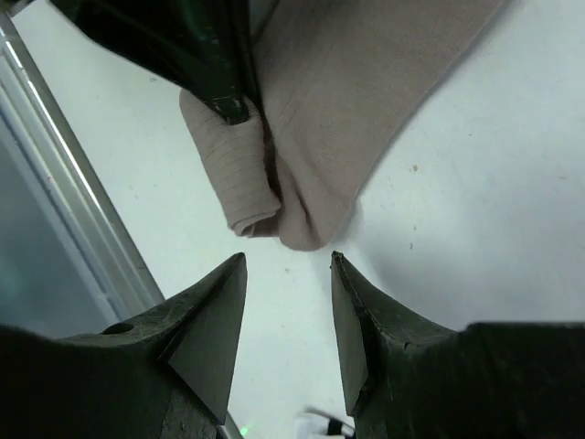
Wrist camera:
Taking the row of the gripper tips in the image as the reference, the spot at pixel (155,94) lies above it.
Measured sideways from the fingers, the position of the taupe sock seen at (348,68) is 27 mm right.
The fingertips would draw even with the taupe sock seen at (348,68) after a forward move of 78 mm.
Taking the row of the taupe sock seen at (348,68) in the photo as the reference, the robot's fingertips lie below it.
